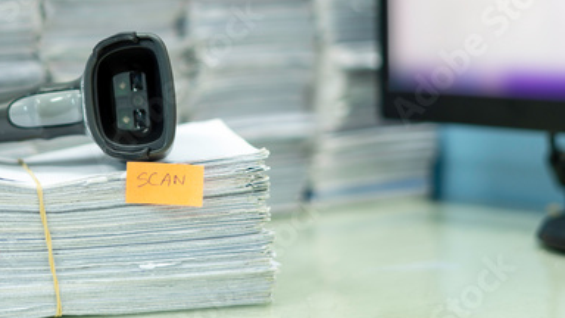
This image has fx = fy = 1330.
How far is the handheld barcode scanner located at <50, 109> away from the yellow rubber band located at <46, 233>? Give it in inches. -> 3.0 inches.
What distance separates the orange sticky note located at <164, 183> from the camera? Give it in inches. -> 29.8 inches.
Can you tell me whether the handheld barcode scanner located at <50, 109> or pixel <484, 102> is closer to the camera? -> The handheld barcode scanner located at <50, 109>.
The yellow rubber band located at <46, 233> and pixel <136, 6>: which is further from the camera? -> Pixel <136, 6>.
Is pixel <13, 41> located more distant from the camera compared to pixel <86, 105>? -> Yes.
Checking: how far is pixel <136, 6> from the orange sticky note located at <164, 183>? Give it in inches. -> 10.1 inches.
